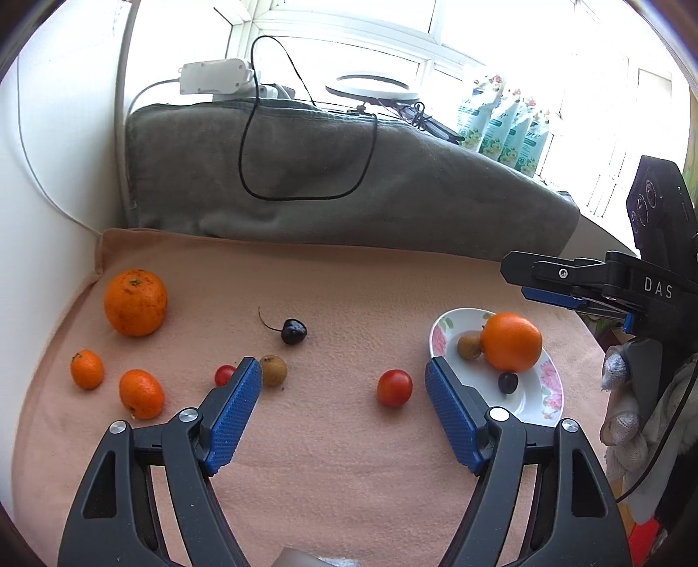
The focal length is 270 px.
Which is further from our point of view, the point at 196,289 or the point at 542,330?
the point at 542,330

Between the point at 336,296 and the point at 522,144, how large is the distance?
583 mm

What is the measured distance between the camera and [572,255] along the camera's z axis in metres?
0.486

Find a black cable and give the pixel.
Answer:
(307, 198)

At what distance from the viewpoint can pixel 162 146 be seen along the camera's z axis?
25.2 centimetres

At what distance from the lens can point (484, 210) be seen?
375 millimetres

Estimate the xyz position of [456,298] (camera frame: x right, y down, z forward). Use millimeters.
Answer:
(160, 13, 362)

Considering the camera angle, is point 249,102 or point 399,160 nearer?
point 249,102

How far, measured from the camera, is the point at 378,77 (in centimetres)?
57.7

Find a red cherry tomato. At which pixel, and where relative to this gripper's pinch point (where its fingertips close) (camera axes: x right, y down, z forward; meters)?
(395, 387), offset (0.042, 0.046, 0.079)

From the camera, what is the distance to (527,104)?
0.403 m

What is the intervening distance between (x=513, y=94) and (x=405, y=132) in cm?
39.6

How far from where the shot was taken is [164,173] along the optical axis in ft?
0.905

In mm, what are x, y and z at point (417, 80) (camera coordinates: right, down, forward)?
(301, -867, 833)

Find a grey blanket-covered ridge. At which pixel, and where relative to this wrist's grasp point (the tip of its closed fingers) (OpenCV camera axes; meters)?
(331, 187), offset (-0.016, -0.164, 0.190)

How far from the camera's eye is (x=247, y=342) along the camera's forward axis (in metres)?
0.243

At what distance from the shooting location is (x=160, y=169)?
0.270m

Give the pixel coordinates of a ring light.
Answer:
[371, 87]

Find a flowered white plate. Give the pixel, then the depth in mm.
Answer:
[550, 394], 215 mm

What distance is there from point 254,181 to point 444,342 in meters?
0.287

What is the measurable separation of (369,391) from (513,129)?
645 millimetres

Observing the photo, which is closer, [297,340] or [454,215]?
[297,340]

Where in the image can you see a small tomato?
[224, 374]
